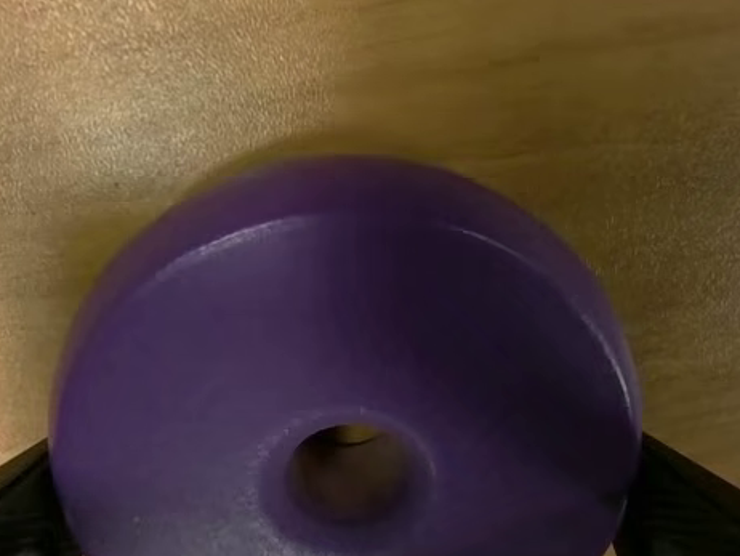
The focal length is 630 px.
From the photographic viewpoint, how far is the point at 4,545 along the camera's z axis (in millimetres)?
70

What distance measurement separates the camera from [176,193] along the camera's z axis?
0.267 feet

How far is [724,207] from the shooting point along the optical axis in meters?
0.088

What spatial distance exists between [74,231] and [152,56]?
0.085ft

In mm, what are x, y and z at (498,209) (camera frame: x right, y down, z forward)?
(15, -8, 72)

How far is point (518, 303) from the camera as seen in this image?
0.228ft

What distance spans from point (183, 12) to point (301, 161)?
0.023 m

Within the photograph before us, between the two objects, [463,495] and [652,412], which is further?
[652,412]

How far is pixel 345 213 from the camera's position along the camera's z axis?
0.213 feet

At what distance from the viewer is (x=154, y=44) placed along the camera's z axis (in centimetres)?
7.4

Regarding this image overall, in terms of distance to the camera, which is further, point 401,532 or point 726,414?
point 726,414

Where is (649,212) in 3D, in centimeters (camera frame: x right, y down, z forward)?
(3.8, -0.9, 8.7)

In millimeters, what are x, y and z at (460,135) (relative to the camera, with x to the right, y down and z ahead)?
(12, -18, 81)

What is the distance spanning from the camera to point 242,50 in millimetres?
75

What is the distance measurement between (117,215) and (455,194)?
0.147ft

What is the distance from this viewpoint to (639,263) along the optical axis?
90mm

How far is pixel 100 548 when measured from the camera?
7.1 cm

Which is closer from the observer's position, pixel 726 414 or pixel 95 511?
pixel 95 511

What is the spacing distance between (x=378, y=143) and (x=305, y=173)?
0.015 metres
